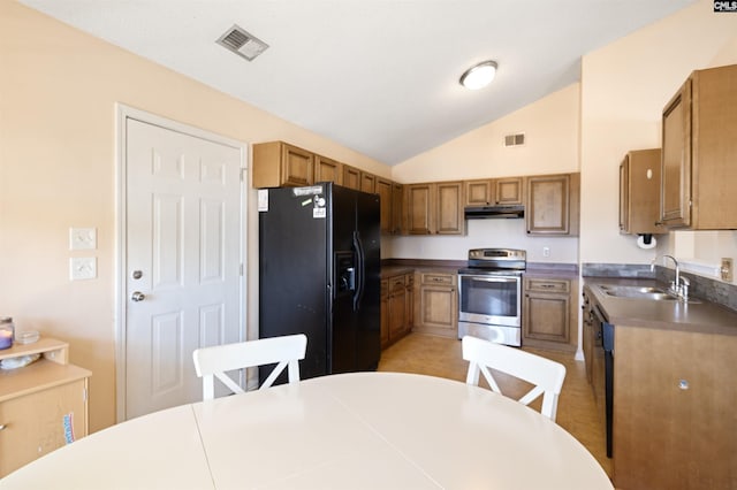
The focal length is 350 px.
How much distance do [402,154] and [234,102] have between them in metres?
2.76

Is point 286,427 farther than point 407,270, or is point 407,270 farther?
point 407,270

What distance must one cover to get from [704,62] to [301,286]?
4104mm

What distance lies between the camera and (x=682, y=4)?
3.06m

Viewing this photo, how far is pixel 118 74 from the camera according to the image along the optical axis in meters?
1.99

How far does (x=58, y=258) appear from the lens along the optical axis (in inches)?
69.2

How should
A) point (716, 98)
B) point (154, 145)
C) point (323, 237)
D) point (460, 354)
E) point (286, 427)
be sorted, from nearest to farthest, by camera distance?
point (286, 427) < point (716, 98) < point (154, 145) < point (323, 237) < point (460, 354)

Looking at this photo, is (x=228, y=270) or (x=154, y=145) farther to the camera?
(x=228, y=270)

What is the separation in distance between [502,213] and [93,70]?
4.15 meters

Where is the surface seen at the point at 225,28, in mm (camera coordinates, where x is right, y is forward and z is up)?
(-843, 2047, 1277)

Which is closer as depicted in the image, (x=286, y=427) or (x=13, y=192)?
(x=286, y=427)

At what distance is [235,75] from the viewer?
246cm

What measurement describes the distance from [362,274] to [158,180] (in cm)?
163

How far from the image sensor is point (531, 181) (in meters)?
4.29

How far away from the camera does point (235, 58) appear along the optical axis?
7.60 ft

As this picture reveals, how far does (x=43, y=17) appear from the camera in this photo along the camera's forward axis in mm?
1697

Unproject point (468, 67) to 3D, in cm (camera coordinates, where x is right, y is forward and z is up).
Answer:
(91, 318, 163)

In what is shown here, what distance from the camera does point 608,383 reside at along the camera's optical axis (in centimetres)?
195

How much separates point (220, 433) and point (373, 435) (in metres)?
0.42

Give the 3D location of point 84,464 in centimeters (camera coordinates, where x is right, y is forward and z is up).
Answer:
(-66, 80, -51)

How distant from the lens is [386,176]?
521 centimetres

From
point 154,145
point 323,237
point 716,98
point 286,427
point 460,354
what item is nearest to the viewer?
point 286,427

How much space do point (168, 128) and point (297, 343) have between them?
171 centimetres
